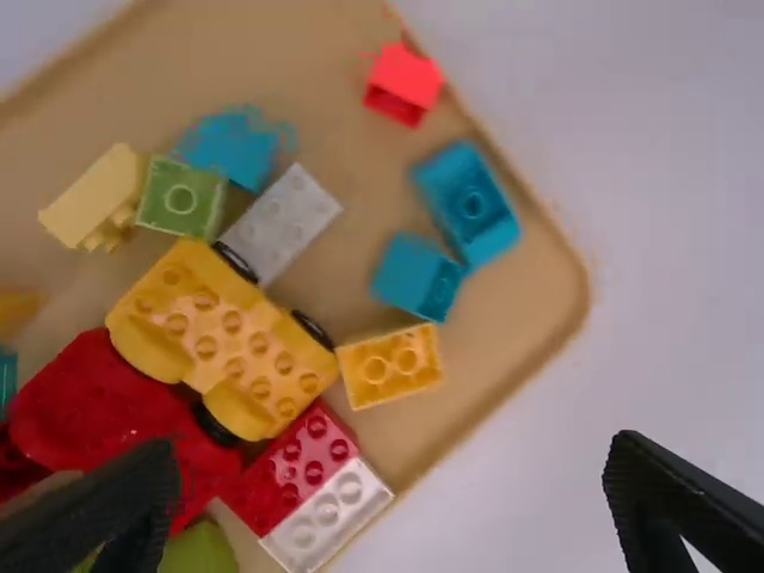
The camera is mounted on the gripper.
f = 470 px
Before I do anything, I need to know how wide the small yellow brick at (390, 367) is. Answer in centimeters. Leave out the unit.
3.2
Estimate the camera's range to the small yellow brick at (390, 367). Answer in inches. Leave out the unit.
9.1
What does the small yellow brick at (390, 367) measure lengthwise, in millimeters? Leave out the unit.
48
